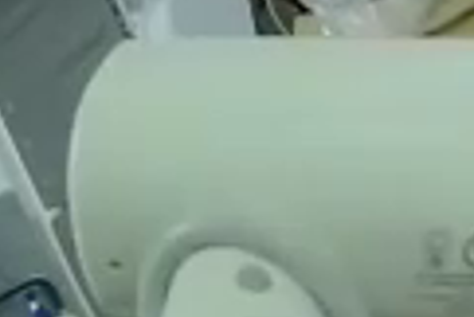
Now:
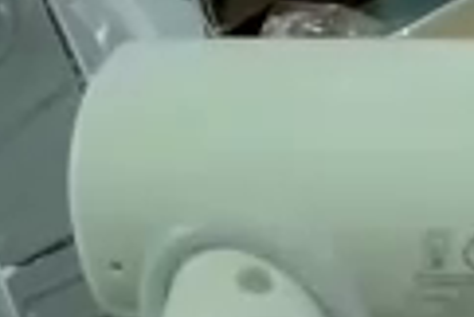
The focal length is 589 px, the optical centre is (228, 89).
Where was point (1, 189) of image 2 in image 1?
[44, 134]
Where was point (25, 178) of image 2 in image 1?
[68, 120]
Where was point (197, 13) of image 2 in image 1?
out of view
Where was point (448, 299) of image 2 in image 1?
moved
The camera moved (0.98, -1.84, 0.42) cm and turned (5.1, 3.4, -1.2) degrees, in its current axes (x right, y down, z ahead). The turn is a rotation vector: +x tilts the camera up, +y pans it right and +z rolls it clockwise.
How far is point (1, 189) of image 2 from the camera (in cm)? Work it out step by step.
In image 1: (44, 134)
Lens distortion: too large to triangulate
Depth: about 119.0 cm
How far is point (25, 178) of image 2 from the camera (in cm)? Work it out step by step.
In image 1: (68, 120)
Lens distortion: too large to triangulate
Depth: about 114.4 cm
